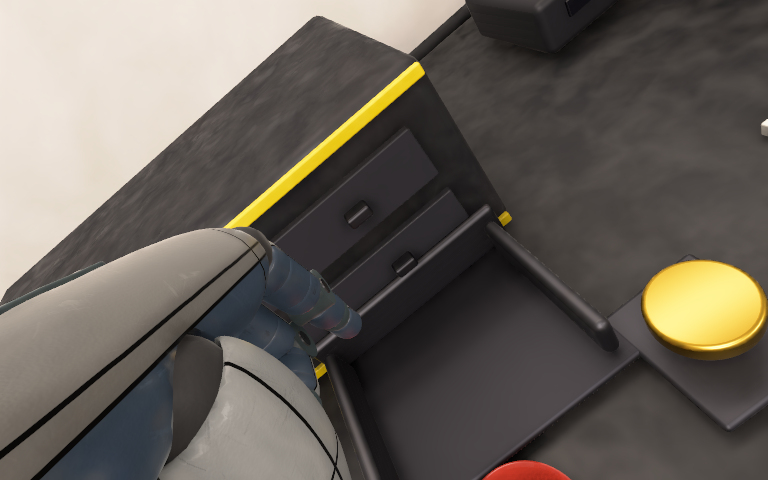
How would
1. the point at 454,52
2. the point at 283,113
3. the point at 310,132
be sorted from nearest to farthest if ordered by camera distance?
the point at 310,132 → the point at 283,113 → the point at 454,52

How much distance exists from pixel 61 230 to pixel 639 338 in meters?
1.46

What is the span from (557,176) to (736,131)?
16.3 centimetres

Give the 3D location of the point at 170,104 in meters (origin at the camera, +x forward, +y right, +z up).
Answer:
(1.217, -0.580, 0.368)

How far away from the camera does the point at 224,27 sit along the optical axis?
1.17m

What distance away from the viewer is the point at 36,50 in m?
1.06

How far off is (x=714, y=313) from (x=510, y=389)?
0.16 metres

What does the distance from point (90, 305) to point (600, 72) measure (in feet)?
2.10

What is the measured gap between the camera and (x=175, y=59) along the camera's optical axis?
3.832 feet

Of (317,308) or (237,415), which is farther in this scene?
(317,308)

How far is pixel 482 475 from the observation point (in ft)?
1.15

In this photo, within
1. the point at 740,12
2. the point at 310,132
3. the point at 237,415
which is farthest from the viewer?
the point at 740,12

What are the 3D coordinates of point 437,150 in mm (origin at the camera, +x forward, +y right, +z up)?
(414, 49, 83)

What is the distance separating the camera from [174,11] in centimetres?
111.5

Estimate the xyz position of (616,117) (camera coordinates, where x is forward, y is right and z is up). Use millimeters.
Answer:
(514, 267, 141)

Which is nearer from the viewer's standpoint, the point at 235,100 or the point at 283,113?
the point at 283,113

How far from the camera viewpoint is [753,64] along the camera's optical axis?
455mm

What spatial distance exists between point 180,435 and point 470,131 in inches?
24.93

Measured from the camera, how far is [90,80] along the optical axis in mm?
1126

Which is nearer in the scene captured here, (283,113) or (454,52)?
(283,113)

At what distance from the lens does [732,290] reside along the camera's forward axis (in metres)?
0.29

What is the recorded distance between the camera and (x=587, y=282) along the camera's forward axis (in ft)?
1.35

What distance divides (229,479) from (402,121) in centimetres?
34.6
